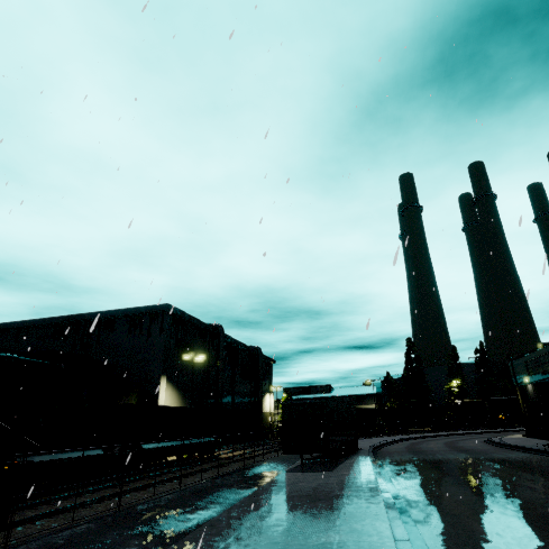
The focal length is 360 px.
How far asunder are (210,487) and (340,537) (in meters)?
11.1

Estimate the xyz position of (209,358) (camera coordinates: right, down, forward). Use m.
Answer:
(-8.55, 11.93, 49.15)

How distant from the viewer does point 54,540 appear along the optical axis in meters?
9.88

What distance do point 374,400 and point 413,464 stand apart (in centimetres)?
4807

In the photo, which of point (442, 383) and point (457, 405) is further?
point (442, 383)

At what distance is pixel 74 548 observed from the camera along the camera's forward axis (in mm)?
9233

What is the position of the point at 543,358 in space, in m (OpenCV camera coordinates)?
(24.24, 7.83, 29.73)

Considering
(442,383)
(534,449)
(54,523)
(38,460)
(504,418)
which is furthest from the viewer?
(442,383)

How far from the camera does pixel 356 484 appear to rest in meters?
14.2

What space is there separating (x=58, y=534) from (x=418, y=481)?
1389 centimetres

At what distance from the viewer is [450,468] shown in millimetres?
18576

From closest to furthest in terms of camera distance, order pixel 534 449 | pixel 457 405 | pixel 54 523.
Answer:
pixel 54 523
pixel 534 449
pixel 457 405

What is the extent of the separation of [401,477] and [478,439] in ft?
97.7

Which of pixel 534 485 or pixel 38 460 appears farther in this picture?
pixel 38 460

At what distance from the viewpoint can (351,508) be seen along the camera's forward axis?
10372 mm

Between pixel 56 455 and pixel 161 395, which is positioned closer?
pixel 56 455

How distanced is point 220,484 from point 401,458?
46.2ft

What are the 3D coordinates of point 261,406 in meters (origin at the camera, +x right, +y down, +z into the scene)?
(-2.06, 23.81, 62.15)

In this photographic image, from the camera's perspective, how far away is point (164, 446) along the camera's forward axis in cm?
2450

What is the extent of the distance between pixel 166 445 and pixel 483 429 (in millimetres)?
54840

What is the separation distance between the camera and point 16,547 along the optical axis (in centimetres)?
953

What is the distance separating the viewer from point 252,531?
344 inches

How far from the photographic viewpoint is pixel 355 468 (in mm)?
18955
